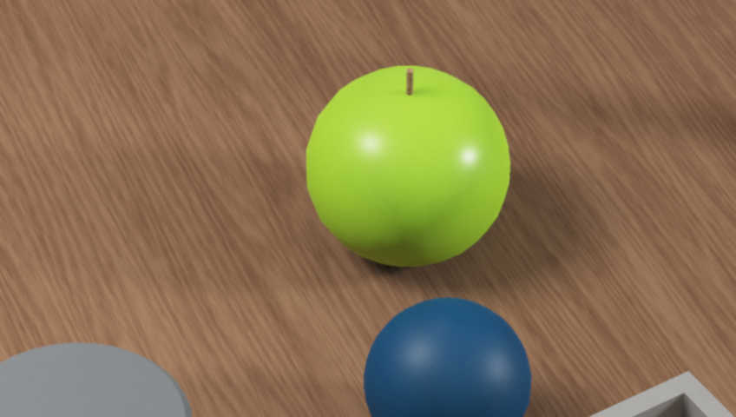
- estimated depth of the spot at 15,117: 1.01 metres
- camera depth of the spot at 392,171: 0.91 metres
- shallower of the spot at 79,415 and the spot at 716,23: the spot at 79,415
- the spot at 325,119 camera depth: 0.93 metres
